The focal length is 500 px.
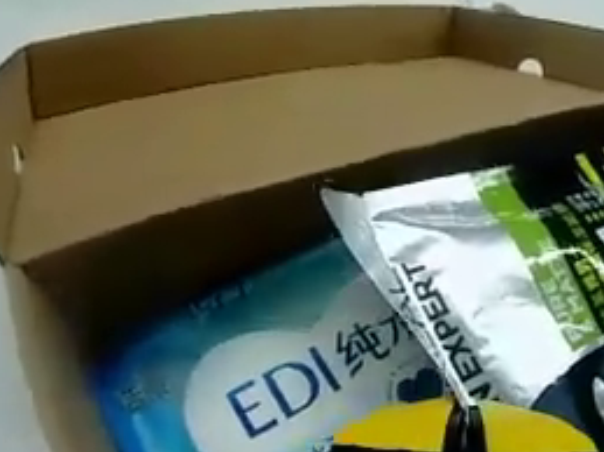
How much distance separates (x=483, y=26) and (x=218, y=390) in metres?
0.291

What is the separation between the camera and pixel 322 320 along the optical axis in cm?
16.9

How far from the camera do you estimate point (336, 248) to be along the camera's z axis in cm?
18.2

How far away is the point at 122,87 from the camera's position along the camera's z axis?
0.252 meters

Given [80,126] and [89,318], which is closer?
[89,318]

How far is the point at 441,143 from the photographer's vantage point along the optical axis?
0.170m

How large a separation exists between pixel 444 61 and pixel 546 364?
0.252m

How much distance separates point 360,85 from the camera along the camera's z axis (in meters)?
0.257

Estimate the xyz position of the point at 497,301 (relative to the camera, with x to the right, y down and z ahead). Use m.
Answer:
(0.055, 0.023, 0.132)

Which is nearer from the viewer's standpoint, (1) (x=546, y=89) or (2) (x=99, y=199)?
(2) (x=99, y=199)

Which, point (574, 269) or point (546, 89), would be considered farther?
point (546, 89)

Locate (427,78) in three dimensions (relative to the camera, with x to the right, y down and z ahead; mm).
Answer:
(71, -86, 270)

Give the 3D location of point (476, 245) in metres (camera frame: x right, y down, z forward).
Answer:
(0.052, 0.006, 0.141)

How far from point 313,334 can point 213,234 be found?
0.048 meters

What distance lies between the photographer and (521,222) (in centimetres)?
14.9

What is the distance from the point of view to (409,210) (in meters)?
0.143

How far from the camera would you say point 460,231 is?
0.143 metres

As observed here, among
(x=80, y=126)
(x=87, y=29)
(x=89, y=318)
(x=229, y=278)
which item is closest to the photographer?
(x=89, y=318)

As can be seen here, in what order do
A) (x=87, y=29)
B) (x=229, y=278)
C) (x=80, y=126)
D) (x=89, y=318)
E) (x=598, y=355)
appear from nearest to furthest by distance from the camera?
(x=598, y=355) < (x=89, y=318) < (x=229, y=278) < (x=80, y=126) < (x=87, y=29)

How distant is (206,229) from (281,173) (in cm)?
2.9

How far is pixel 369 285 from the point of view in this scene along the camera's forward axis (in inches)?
6.88

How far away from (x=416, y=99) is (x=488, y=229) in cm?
9.8

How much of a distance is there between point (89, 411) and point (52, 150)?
0.110 m
